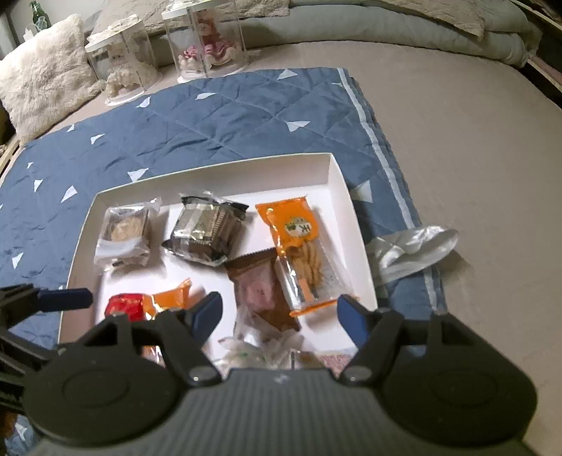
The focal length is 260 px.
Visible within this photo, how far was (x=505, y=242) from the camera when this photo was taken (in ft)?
0.874

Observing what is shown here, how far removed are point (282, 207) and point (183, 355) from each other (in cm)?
22.0

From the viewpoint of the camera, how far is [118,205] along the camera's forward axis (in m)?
0.306

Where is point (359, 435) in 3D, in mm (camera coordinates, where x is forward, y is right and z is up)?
(37, 15, -37)

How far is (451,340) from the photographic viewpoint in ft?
0.234

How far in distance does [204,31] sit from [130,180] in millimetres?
400

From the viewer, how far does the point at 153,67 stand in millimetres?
587

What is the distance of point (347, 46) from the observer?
0.609 metres

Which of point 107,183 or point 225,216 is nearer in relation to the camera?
point 225,216

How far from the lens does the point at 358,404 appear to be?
0.046 m

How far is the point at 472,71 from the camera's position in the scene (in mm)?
541

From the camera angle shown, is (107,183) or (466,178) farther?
(107,183)

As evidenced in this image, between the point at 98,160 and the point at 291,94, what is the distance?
393mm

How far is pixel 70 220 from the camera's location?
0.337 metres

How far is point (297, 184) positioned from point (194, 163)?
164mm

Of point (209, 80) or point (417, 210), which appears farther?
point (209, 80)

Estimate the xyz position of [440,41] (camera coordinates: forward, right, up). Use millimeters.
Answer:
(581, 556, 691)

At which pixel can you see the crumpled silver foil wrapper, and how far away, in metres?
(414,253), 0.239 metres
